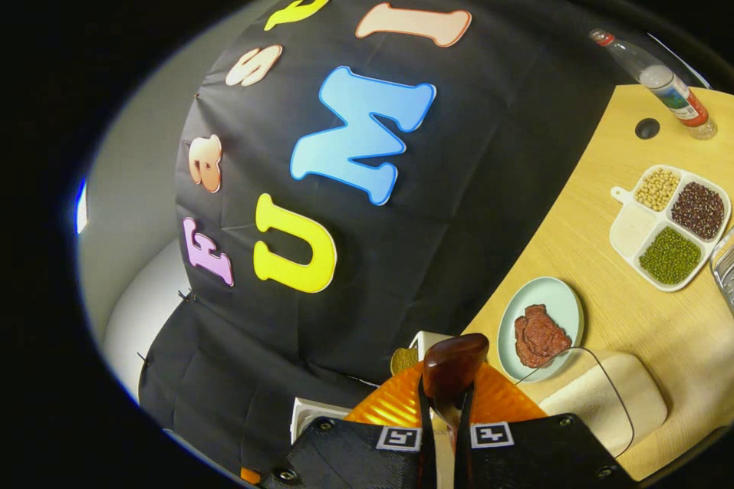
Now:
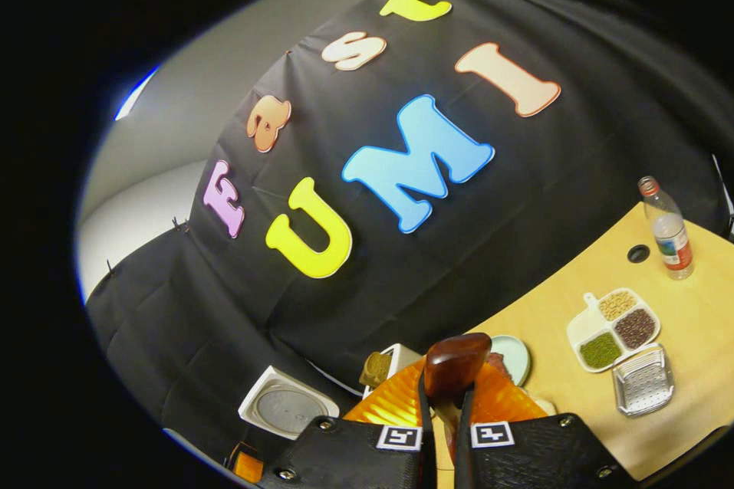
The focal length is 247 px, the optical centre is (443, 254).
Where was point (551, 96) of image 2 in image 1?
[464, 21]
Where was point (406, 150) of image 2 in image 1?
[342, 123]
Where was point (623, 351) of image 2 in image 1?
[701, 245]
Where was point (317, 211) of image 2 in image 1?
[286, 223]
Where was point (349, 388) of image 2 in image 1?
hidden
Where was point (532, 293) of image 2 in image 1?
[552, 220]
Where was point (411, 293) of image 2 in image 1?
[420, 270]
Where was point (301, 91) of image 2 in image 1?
[222, 120]
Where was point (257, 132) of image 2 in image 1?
[202, 176]
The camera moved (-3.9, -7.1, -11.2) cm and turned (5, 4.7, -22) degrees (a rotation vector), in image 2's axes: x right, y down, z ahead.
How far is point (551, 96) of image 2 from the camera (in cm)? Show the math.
Same point in image 1: (464, 21)
Lens distortion: too large to triangulate
Depth ≈ 49.3 cm
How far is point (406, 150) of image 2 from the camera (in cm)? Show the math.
Same point in image 1: (342, 123)
Lens distortion: too large to triangulate
Depth ≈ 60.9 cm
